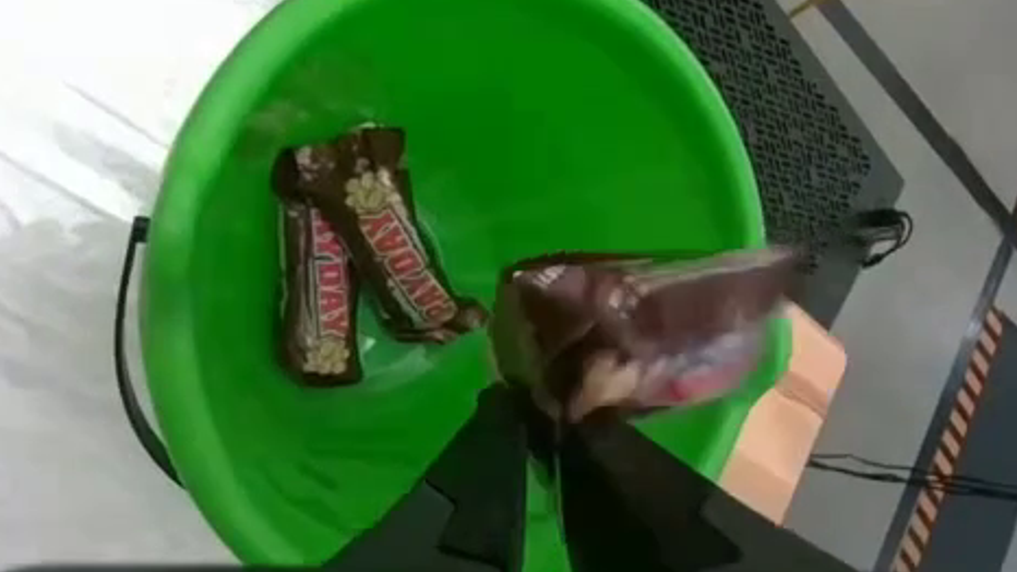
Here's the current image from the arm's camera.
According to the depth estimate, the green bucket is 7.7 inches from the camera.
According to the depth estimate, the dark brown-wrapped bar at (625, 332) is 3.9 inches from the camera.
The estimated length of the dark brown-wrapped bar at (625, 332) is 1.7 inches.
